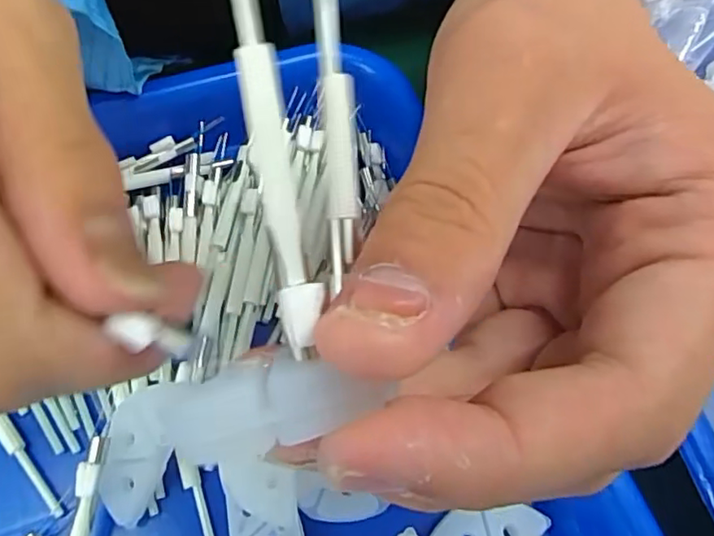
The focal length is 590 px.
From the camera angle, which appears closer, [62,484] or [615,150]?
[615,150]

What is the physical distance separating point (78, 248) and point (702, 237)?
0.318 feet

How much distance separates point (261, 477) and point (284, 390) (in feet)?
0.28

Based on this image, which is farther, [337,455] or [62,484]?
[62,484]

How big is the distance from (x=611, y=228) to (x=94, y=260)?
87 mm

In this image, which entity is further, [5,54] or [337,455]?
[5,54]

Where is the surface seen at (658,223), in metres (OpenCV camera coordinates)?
(0.049, -0.008, 0.098)

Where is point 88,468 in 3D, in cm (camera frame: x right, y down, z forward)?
(-7.0, 5.2, 15.5)

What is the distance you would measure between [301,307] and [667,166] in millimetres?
67

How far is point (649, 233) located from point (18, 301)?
0.10 m

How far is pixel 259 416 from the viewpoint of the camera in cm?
8.1

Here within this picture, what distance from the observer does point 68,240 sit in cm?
9.0

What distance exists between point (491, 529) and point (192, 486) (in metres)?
0.08

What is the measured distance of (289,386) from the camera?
7.9 cm

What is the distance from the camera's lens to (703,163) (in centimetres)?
10.0

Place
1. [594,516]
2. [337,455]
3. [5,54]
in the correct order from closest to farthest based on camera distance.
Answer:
[337,455] < [5,54] < [594,516]

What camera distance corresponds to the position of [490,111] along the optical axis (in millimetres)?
91

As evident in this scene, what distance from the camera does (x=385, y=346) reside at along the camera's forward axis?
7.5cm

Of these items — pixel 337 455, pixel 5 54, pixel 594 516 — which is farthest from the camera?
pixel 594 516

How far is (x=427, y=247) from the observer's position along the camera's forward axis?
0.08 m

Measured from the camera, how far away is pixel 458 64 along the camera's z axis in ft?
0.33

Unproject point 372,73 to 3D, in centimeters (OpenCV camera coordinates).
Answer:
(0.5, -7.1, 21.1)

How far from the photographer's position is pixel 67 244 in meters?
0.09
